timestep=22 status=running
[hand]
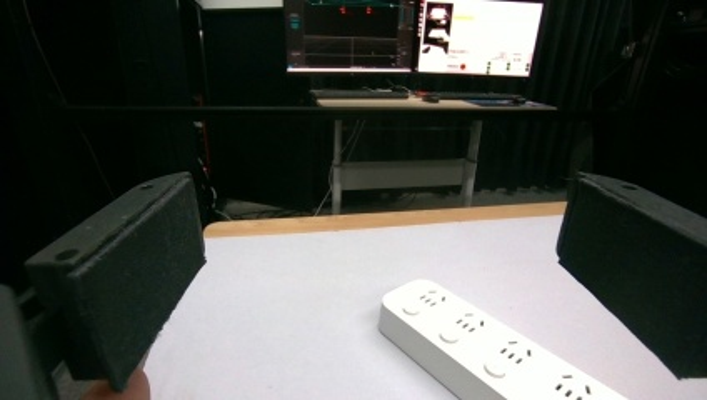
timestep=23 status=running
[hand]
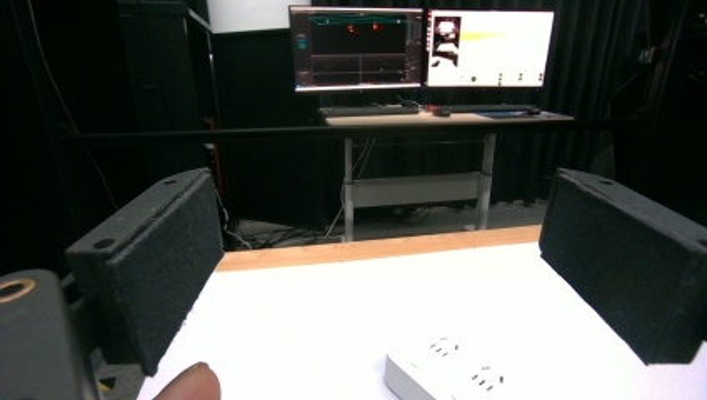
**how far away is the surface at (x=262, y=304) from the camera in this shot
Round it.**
0.4m.

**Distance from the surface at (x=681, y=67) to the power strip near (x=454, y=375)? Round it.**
1.4m.

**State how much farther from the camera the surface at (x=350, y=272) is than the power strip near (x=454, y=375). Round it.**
0.2m.

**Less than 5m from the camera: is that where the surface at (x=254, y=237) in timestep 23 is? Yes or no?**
Yes.

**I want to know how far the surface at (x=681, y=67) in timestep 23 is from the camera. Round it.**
1.1m.

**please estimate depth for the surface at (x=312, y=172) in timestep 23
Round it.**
2.2m.

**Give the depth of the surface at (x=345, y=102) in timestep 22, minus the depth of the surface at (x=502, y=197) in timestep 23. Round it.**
-1.1m.

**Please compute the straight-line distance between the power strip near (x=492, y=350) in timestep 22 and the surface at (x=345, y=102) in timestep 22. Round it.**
1.4m.

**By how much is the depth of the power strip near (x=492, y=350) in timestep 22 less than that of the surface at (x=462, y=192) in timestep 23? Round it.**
1.8m.

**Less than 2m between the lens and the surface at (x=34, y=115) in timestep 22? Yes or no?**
Yes.

